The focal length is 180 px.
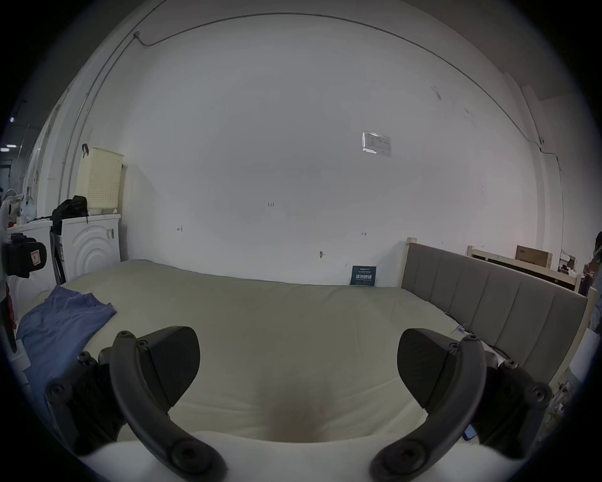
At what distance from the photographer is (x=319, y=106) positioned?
98.8cm

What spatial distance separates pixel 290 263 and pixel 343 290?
1.185 ft

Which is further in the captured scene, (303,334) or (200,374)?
(303,334)

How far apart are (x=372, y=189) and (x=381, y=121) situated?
0.549 metres

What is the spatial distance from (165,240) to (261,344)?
1073 mm

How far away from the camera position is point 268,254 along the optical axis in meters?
1.094

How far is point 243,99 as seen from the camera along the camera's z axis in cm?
94.5

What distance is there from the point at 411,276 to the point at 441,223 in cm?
59.1

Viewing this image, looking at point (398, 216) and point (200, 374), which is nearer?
point (200, 374)

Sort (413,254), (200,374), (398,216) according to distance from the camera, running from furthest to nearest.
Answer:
1. (398,216)
2. (413,254)
3. (200,374)

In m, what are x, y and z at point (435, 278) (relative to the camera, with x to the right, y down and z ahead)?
(0.694, 0.193, 0.739)

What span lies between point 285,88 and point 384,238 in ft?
4.161

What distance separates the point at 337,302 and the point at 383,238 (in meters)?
0.588

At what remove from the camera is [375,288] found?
3.425 feet

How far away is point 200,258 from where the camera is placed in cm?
107.1

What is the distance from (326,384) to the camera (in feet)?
1.125

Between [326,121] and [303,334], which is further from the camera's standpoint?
[326,121]

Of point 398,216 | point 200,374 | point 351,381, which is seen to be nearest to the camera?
point 200,374

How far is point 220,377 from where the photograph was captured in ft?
1.050

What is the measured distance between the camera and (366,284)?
114.6cm

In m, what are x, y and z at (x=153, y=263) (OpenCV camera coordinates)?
(-1.103, 0.161, 1.026)

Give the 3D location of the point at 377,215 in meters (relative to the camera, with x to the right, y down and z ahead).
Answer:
(0.505, -0.175, 1.103)

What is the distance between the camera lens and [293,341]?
51.0cm
